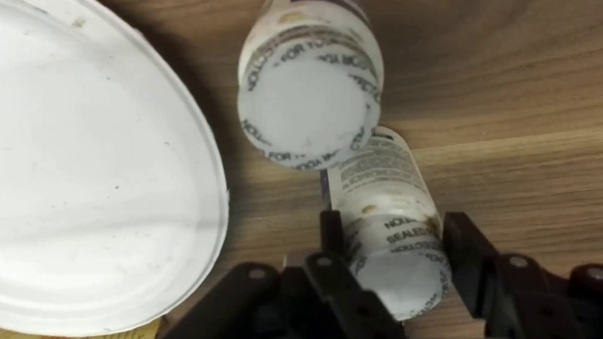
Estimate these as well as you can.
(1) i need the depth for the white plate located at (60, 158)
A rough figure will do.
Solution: I'd say 23 cm.
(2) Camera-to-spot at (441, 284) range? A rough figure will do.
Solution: That's 16 cm.
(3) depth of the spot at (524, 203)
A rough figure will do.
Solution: I'd say 24 cm.
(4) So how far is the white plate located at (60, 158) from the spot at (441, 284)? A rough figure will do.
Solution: Close to 19 cm.
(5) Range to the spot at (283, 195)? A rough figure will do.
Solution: 24 cm from the camera.
